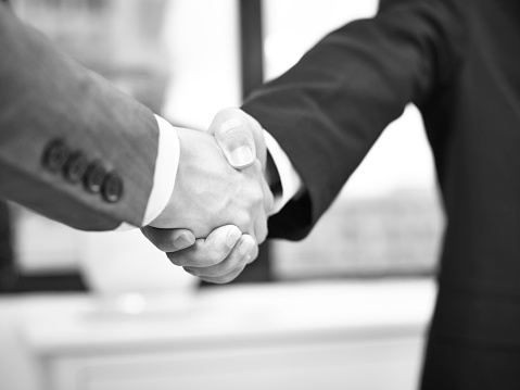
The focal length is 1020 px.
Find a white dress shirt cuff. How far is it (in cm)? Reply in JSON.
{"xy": [161, 173], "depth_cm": 75.3}
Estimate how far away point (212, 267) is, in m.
0.834
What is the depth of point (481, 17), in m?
0.920
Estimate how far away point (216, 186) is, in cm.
82.2
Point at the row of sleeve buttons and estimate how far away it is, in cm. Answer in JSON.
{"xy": [83, 171], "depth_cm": 68.4}
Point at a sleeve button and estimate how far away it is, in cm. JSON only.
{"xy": [94, 177], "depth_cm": 69.2}
